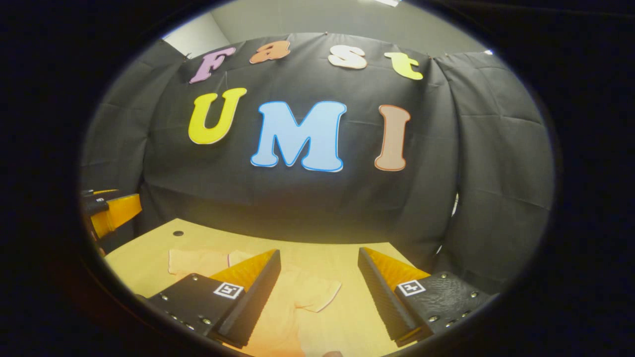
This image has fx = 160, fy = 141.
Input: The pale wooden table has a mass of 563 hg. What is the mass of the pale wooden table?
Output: The pale wooden table has a mass of 563 hg.
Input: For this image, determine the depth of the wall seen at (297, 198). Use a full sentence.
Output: The wall seen at (297, 198) appears at a camera distance of 60.0cm.
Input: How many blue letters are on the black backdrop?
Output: Two
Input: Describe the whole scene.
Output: A pale wooden table stands in front of black fabric decorated with large colourful letters spelling "Fast UMI". A light orange piece of cloth lies on the table, and two black and orange gripper fingers reach in from the bottom. Another black and orange device is partly visible at the left edge, and the round lens leaves the corners dark.
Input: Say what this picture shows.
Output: A fisheye view shows a gripper's two fingers over a pale wooden table with a light orange cloth on it, in front of a black backdrop with colourful letters.
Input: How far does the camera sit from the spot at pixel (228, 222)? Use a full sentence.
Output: The estimated depth of the spot at pixel (228, 222) from the camera is 60.3cm.
